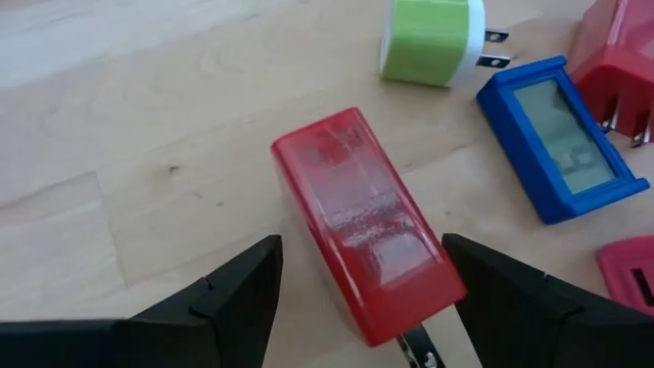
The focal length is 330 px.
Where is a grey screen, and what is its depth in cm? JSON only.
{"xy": [557, 134], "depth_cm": 13.0}
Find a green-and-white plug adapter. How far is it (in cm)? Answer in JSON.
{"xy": [429, 40], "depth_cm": 12.1}
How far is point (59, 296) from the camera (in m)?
0.111
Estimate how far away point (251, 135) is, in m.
0.134
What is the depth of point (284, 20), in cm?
15.2
